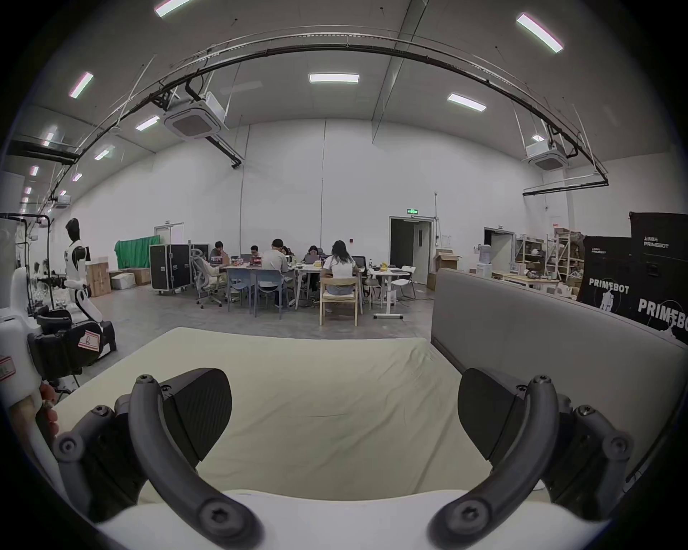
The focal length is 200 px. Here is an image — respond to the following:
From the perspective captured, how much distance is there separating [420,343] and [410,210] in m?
5.467

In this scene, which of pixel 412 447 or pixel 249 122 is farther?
pixel 249 122

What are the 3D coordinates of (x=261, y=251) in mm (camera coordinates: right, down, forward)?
(-2495, -732, 5845)

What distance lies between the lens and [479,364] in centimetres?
74.0

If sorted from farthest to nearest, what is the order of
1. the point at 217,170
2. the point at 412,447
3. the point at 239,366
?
the point at 217,170
the point at 239,366
the point at 412,447

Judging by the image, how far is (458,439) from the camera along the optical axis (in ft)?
1.562

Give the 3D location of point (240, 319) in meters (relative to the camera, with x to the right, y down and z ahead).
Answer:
(-1.652, 0.698, 2.961)

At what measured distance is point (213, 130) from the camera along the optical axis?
2539 mm

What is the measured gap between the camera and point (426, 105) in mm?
4250

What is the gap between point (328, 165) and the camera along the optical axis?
5608 millimetres

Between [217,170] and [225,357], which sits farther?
[217,170]

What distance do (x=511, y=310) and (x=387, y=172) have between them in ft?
20.197

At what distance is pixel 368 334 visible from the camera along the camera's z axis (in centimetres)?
261.7

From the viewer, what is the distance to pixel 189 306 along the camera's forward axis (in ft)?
11.035

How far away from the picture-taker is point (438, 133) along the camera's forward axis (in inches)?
218.39

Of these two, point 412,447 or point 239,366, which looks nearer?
point 412,447

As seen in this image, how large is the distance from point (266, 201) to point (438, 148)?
5962mm

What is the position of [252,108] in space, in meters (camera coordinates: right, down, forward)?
(-2.751, -5.036, 4.377)

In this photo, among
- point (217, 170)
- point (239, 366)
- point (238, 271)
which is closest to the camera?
point (239, 366)

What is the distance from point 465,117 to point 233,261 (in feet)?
25.505

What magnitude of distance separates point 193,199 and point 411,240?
7.811 m

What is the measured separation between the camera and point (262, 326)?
273.2cm

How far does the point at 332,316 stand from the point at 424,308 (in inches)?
73.13
